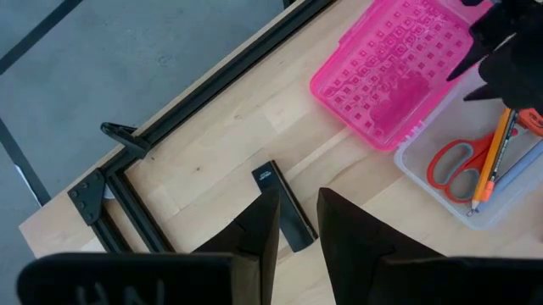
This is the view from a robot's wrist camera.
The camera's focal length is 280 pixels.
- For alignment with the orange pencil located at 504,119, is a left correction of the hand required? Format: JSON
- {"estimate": false}
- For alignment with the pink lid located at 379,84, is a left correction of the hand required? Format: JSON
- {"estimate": false}
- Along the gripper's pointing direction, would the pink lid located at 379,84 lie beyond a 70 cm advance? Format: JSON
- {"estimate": false}
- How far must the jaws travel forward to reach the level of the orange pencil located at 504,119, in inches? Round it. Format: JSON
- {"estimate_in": 9}
